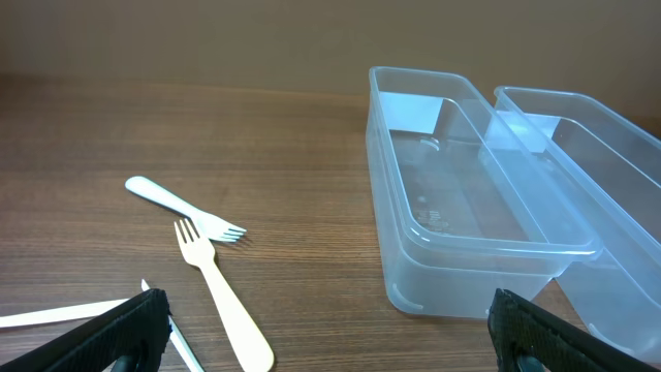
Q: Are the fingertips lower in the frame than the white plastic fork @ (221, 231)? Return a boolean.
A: True.
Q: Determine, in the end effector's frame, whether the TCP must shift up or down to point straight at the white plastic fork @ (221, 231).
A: Shift down.
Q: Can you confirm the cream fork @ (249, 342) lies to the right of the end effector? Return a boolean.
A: False
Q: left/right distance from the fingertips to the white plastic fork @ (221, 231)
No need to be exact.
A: Roughly 4 in left.
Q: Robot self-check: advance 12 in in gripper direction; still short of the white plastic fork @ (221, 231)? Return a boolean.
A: False
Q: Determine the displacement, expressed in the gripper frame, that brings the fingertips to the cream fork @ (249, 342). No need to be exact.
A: You'd move 2 in left, 5 in down and 4 in forward.
